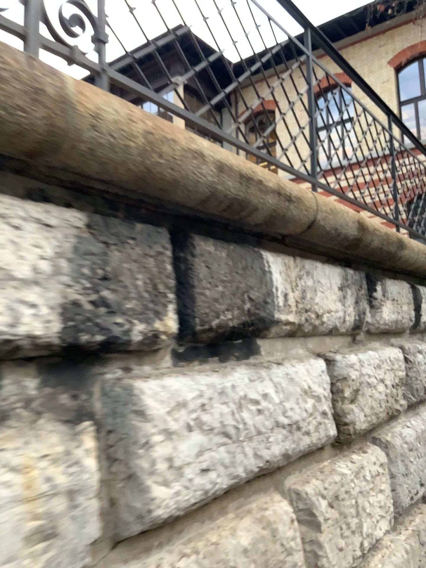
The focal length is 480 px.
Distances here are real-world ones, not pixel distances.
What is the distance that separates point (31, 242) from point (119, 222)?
0.89 feet

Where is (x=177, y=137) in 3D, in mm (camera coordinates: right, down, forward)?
(-86, -350, 1189)

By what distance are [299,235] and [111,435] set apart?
1.13 meters

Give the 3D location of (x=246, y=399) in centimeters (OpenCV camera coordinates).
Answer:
(10, 37, 145)

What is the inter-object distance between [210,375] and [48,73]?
2.89 feet

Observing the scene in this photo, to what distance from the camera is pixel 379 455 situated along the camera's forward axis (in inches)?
86.3

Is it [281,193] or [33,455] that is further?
[281,193]

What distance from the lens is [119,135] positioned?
3.40 ft

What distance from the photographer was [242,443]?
54.7 inches

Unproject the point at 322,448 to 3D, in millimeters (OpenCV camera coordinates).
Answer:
(450, 699, 1956)

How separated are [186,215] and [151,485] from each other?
785mm

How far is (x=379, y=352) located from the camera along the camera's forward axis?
2.45 m

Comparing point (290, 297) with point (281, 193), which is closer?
point (281, 193)

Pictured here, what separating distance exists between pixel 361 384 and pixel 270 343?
0.62 metres

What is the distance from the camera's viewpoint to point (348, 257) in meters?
2.44

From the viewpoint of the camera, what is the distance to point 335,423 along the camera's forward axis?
2025mm

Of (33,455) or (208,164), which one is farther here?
(208,164)

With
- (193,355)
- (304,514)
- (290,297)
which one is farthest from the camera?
(290,297)

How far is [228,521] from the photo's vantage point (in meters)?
1.35

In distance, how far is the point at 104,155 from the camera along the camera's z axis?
1.04 meters

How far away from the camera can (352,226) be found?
2.15 metres

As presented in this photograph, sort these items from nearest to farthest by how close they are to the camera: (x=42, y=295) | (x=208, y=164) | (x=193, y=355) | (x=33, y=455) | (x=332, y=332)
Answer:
(x=33, y=455) → (x=42, y=295) → (x=208, y=164) → (x=193, y=355) → (x=332, y=332)

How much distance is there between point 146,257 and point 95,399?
0.38 metres
